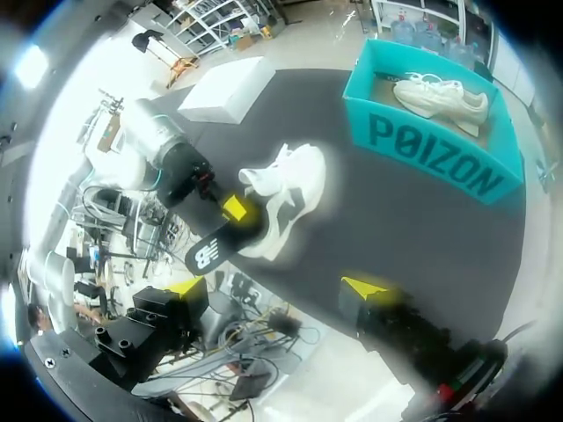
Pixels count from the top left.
> Looking from the camera, how much further away is the point at (149,251) than the point at (376,111)?
150.2 cm
> Which has more distance from the camera: the point at (318,170) or the point at (349,349)?
the point at (349,349)
> Tell me how far into the scene the point at (338,109) sits, measured from the camera.
44.1 cm
> distance from camera to the point at (332,278)?
36.4 cm
> What is the distance between the camera and the point at (400,100)?
33.6 cm
> In three-dimensional space, how far apart are the point at (349,349) and the point at (400,100)?
125.5 cm
